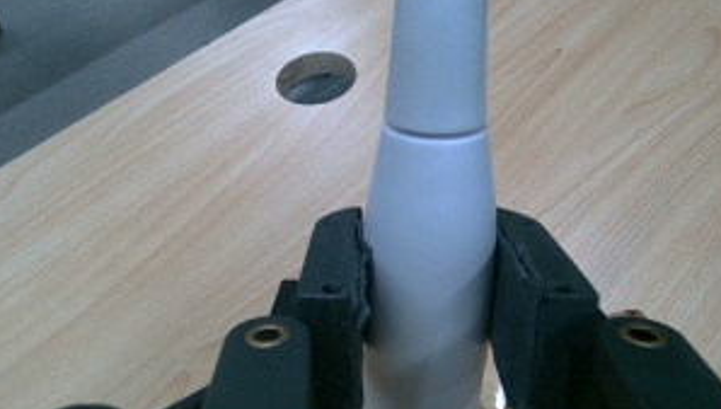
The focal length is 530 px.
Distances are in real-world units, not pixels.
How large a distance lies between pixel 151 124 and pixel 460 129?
0.272 m

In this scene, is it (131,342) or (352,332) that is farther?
(131,342)

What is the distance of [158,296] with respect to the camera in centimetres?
24.1

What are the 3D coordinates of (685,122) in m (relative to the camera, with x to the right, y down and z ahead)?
(0.170, -0.043, 0.271)

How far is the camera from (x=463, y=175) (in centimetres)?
8.4

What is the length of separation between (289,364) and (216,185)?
0.225 meters

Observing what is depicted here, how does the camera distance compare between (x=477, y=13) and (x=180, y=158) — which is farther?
(x=180, y=158)

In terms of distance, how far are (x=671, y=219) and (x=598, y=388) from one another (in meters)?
0.201

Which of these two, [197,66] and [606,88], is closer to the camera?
[606,88]

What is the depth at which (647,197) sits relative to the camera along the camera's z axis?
0.245 m

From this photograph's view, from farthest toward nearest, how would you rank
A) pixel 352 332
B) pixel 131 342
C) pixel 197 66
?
pixel 197 66, pixel 131 342, pixel 352 332

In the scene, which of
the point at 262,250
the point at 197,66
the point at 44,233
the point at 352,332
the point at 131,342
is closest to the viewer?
the point at 352,332

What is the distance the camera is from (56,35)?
1460 millimetres

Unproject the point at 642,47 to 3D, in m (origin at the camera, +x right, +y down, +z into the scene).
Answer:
(0.167, -0.093, 0.310)

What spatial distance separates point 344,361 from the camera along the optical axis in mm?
76

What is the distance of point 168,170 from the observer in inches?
11.38

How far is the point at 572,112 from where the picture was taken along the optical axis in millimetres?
283

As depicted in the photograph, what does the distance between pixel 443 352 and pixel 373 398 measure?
0.060 feet

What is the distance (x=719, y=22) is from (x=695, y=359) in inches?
13.14

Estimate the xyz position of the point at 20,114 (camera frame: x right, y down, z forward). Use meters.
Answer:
(-0.814, -0.214, 1.274)

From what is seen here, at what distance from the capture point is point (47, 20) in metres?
1.510

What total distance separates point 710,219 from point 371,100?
0.595ft

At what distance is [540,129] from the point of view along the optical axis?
0.911 feet
